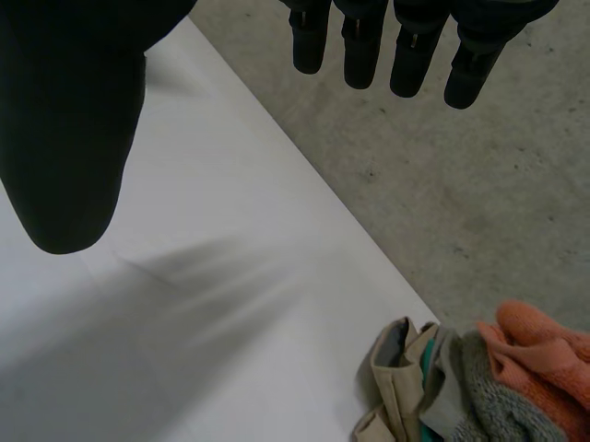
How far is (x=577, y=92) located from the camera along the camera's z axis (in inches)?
21.13

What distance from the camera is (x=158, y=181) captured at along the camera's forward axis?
0.32 meters

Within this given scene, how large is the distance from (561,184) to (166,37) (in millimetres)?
674

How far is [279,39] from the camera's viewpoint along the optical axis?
28.51 inches

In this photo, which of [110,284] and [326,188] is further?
[326,188]

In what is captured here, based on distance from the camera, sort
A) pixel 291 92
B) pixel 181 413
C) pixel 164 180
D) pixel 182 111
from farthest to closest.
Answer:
pixel 291 92 > pixel 182 111 > pixel 164 180 > pixel 181 413

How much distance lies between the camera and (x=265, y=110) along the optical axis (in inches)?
29.32

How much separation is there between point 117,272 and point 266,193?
259 millimetres

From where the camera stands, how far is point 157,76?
0.47 m

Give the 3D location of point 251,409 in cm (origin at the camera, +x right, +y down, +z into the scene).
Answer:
(-2.6, 12.3, 23.2)

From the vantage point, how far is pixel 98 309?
0.20m

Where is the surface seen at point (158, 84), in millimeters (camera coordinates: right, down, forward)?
(-166, -167, 450)

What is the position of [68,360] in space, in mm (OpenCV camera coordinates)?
(-108, 69, 174)

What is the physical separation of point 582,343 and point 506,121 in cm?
44.3

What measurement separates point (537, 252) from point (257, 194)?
0.47 m

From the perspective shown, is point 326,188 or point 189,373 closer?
point 189,373

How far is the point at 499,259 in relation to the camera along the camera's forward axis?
0.61 m

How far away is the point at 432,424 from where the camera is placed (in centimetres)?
25.5

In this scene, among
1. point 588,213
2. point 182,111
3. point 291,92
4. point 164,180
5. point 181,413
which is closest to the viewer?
point 181,413

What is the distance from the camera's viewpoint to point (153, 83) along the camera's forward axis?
17.45 inches

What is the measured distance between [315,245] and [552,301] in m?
0.42

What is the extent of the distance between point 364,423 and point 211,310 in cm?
15.3

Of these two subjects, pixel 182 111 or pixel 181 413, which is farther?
pixel 182 111
